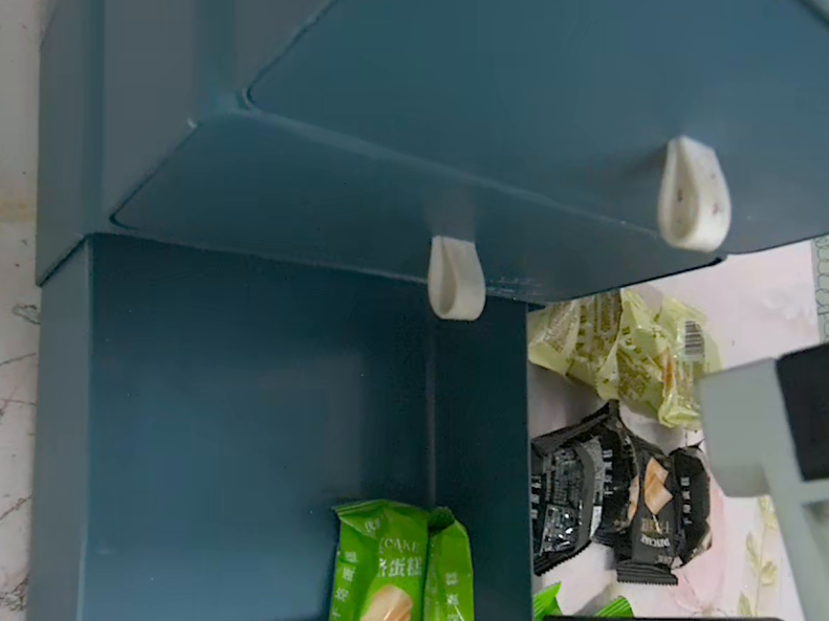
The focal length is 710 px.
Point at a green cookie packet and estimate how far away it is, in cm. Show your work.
Location: (382, 529)
Opposite edges: (331, 591), (419, 604)
Size in pixels = √((419 − 331)² + (604 − 591)²) = 89 px
Physical size ≈ 3.8 cm
Distance from the camera = focal length × physical size / size in pixels = 710 × 3.8 / 89 = 30.3 cm
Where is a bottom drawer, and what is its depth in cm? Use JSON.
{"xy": [248, 394], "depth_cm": 28.8}
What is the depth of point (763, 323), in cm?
58.7
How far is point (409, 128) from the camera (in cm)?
13.6
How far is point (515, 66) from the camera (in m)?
0.12
